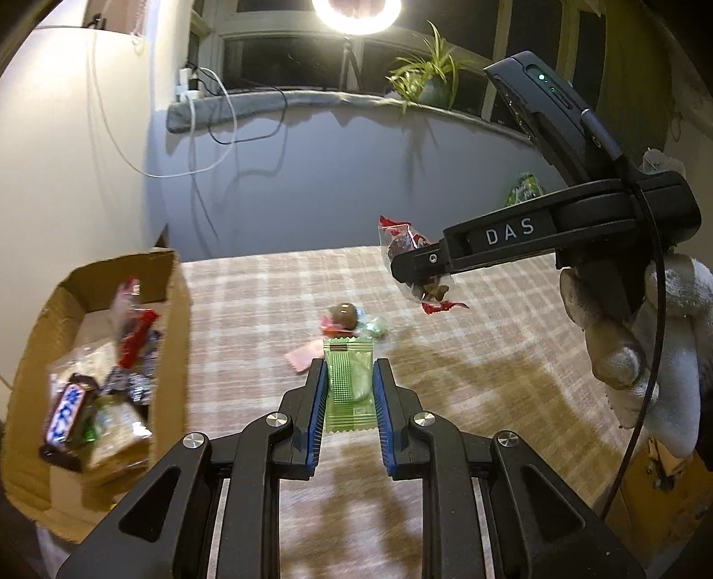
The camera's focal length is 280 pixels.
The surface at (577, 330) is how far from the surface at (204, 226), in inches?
About 32.0in apart.

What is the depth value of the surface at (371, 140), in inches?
Estimated at 24.4in.

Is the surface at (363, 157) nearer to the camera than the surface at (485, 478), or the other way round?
The surface at (485, 478) is closest.

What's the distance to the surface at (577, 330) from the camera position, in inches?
About 11.0in from the camera.

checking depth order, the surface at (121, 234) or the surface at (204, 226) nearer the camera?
That's the surface at (121, 234).

